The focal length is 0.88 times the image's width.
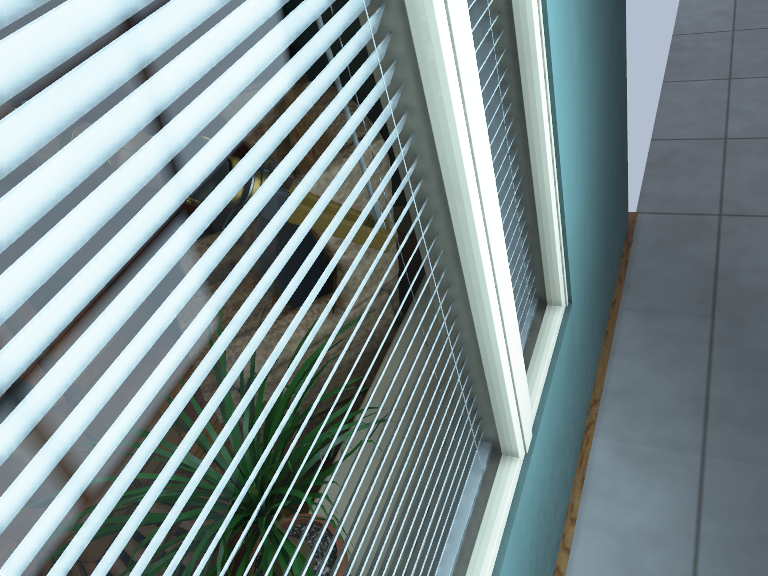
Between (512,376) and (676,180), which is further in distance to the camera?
(676,180)

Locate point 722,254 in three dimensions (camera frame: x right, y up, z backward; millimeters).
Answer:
(1315, 130, -2657)

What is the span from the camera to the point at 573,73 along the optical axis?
1610 millimetres

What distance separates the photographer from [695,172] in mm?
3082

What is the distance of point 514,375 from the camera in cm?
135.6

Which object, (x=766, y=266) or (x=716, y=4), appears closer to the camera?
(x=766, y=266)

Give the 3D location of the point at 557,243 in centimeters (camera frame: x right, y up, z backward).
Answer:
(42.3, 10.8, -166.6)

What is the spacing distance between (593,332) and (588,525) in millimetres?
604

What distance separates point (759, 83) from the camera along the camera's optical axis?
3.507 metres

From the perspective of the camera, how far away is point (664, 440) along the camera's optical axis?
2117 millimetres

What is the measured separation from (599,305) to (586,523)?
2.352 ft

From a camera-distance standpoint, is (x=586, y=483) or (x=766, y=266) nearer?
(x=586, y=483)

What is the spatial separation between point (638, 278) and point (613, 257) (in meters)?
0.199

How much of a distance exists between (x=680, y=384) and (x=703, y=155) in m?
1.392

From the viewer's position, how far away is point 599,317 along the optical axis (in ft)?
7.635

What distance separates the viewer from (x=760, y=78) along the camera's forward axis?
354.0 centimetres

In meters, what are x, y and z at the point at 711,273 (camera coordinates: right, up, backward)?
(1.243, 0.055, -2.596)

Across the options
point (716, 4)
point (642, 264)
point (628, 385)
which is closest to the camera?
point (628, 385)

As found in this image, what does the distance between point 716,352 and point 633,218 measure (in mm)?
809

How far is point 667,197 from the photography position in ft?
9.832

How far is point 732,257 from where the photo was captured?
103.64 inches

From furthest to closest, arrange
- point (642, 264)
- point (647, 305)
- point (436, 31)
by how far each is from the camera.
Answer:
point (642, 264)
point (647, 305)
point (436, 31)

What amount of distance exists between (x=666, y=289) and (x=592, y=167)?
862mm
